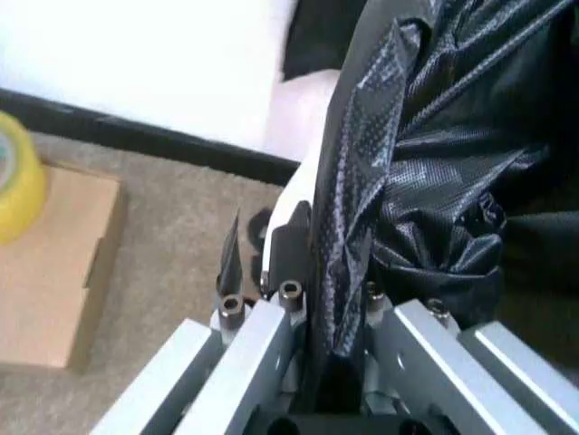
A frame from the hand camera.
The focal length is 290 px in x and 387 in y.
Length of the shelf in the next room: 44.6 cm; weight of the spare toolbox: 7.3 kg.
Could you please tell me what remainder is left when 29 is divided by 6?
The remainder is 5, since 6 times 4 is 24 and 29 minus 24 is 5.
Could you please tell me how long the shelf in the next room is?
The shelf in the next room is 44.6 cm long.
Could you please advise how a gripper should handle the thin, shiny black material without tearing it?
Grip a gathered fold and pull gently.
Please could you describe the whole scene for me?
A metal gripper is in the foreground, with crinkled, shiny black plastic between its jaws and spreading to the right. On the left, a roll of yellow tape sits on a brown cardboard box on a carpeted floor. Behind them is a white wall with a dark baseboard.
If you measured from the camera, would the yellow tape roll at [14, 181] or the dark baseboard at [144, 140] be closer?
The yellow tape roll sits closer.
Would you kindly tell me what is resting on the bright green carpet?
The carpet is actually a beige-grey colour, and a cardboard box is resting on it.
